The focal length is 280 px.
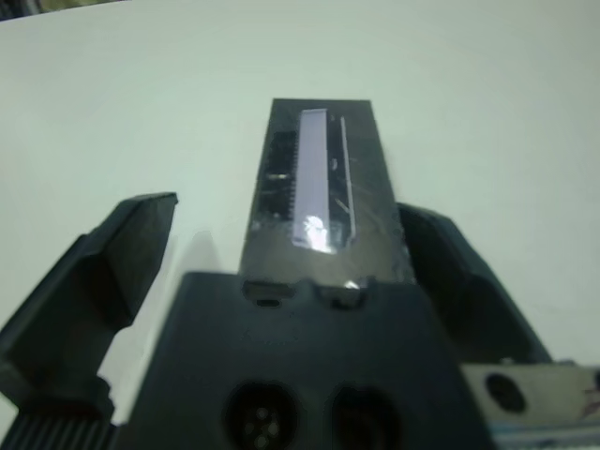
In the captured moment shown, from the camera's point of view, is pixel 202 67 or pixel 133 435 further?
pixel 202 67

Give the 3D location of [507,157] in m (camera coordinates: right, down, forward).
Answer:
(0.140, -0.044, 0.173)

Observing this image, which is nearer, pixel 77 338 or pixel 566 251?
pixel 77 338

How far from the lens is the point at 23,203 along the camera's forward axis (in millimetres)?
164

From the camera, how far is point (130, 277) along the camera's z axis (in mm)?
85

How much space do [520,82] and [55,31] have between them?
1.508 ft

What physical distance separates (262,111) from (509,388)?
7.98 inches

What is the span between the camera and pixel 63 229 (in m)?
0.153

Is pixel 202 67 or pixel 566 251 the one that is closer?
pixel 566 251

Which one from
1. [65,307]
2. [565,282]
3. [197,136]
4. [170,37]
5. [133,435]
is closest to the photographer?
[133,435]

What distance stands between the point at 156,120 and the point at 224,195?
92mm

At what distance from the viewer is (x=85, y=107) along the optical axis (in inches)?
8.41

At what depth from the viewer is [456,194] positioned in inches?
6.22

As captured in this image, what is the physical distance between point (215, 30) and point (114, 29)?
0.359ft

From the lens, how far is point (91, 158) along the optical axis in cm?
18.2

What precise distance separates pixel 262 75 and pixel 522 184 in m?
0.200

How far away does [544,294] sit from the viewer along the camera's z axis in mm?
126

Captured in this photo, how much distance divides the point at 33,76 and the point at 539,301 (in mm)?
405

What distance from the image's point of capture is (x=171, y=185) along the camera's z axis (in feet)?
0.551

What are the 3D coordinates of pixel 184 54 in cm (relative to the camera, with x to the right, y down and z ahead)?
(-9.4, -15.8, 25.2)

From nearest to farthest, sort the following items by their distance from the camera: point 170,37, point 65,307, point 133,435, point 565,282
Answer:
1. point 133,435
2. point 65,307
3. point 565,282
4. point 170,37

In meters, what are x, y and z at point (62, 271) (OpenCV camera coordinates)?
(-0.054, 0.011, 0.066)

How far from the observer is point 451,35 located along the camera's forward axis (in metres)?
0.265
